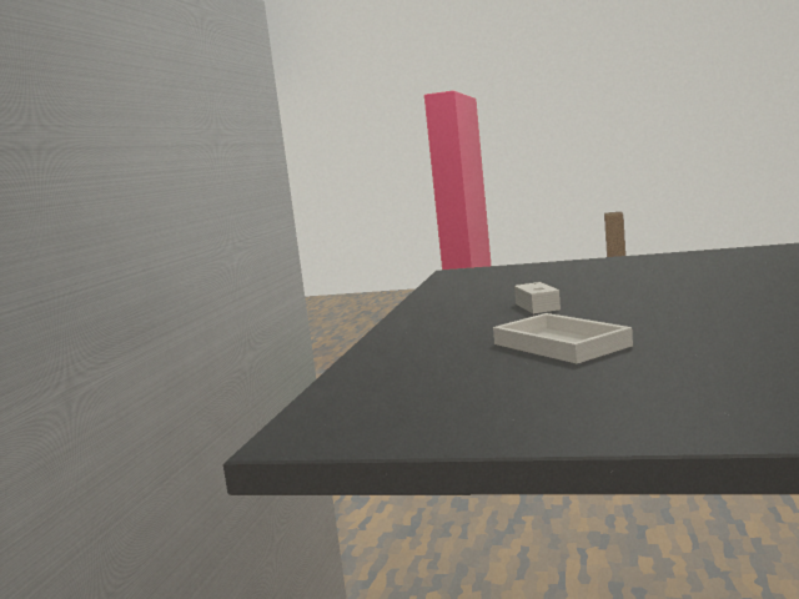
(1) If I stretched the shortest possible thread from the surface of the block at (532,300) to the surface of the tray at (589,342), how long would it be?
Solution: 3.8 inches
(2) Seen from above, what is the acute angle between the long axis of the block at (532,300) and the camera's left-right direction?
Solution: 81 deg
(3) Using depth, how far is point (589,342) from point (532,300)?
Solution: 9.7 inches
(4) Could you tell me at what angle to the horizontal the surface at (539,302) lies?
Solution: 90 deg
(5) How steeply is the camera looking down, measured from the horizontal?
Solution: 10 deg
